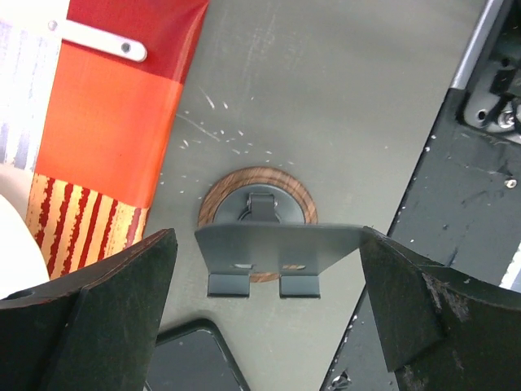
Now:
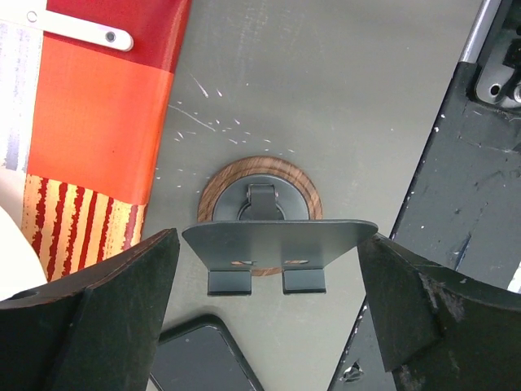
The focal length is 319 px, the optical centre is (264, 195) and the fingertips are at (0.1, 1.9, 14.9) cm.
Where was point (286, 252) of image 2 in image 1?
[284, 258]
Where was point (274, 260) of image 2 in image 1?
[272, 265]
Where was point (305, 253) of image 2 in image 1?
[303, 259]
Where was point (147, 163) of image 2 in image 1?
[153, 168]
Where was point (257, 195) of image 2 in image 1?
[257, 203]
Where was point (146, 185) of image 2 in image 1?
[150, 189]
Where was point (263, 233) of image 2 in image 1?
[264, 237]
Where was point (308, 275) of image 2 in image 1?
[303, 281]
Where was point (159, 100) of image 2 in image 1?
[168, 109]
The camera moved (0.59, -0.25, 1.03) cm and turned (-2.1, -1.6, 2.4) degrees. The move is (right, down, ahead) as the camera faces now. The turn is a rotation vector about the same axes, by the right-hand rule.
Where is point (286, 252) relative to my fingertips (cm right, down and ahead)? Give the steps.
In image 1: (284, 258)
Lens distortion: small
Corrected for the turn = (284, 258) rotated by (2.1, 1.6, -2.4) degrees = (295, 245)
Disparity in x = 295 - 286 = 9 px, too small to triangulate
Estimated depth ≈ 14.0 cm
Right of the camera = (x - centre x) * depth / focal length = (286 - 264) * 14.0 / 319 = 1.0 cm
Down from the camera = (y - centre y) * depth / focal length = (252 - 195) * 14.0 / 319 = 2.5 cm
Offset = (right, down, depth) - fingertips = (1.0, 2.5, 14.0) - (0.1, 1.9, 14.9) = (0.9, 0.6, -0.9) cm
Would the fingertips close on that exact spot? yes
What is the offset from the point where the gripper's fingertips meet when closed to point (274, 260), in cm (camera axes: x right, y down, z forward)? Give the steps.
In image 1: (272, 265)
Lens distortion: small
Corrected for the turn = (272, 265) rotated by (2.1, 1.6, -2.4) degrees = (283, 252)
Disparity in x = 283 - 274 = 9 px, too small to triangulate
Estimated depth ≈ 15.5 cm
Right of the camera = (x - centre x) * depth / focal length = (274 - 264) * 15.5 / 319 = 0.5 cm
Down from the camera = (y - centre y) * depth / focal length = (260 - 195) * 15.5 / 319 = 3.2 cm
Offset = (right, down, depth) - fingertips = (0.5, 3.2, 15.5) - (0.1, 1.9, 14.9) = (0.4, 1.3, 0.6) cm
Would the fingertips close on that exact spot? maybe
